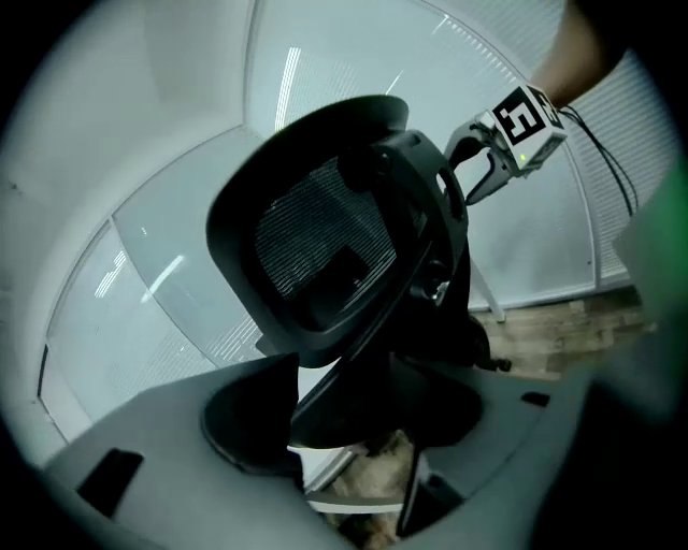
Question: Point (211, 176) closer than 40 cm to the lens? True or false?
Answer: False

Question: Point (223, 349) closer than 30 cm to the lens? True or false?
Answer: False

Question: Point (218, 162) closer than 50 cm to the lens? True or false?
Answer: False

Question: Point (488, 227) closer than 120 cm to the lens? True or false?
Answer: True

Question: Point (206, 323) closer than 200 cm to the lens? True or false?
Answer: True

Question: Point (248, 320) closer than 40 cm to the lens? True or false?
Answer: False

